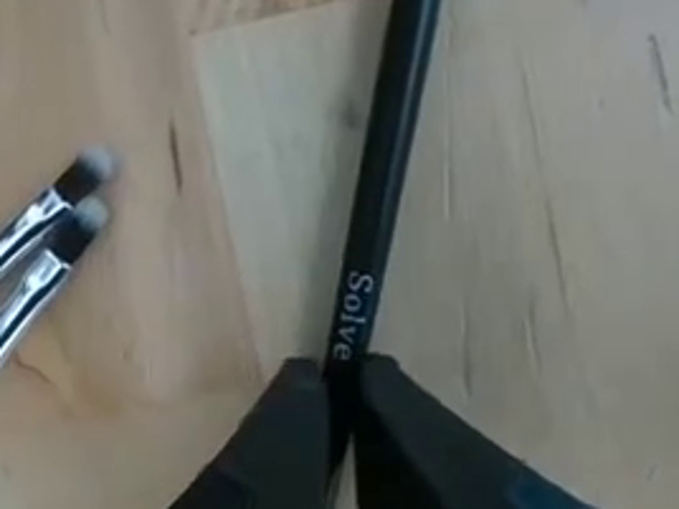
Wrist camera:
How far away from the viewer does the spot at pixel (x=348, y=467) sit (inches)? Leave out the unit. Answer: 4.0
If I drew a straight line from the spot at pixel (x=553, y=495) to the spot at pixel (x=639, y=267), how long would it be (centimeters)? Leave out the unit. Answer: 3.6
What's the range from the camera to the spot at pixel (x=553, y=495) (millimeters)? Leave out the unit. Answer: 71
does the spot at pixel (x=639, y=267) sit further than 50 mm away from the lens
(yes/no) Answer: yes
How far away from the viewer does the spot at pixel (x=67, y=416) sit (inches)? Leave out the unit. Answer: 3.9
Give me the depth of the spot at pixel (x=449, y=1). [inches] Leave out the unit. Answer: 3.8
